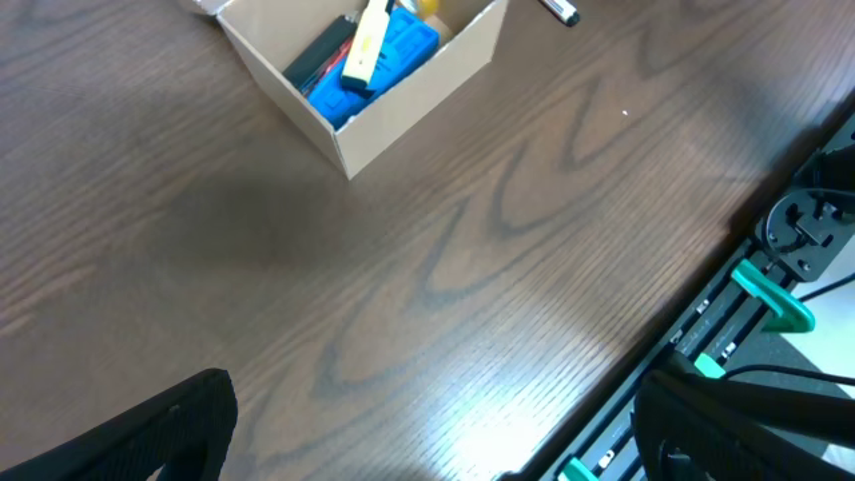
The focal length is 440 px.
Looking down the gripper's axis, the fingertips are behind the box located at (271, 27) by 34.9 centimetres.
In the end effector's own frame, reaching the marker located at (361, 64) takes a move of 6.2 centimetres to the left, 4.4 centimetres up and 34.3 centimetres forward.
The left/right gap between the gripper fingers and the box measures 13.9 centimetres to the left.
To line up on the box, the camera view shows the gripper should go up.
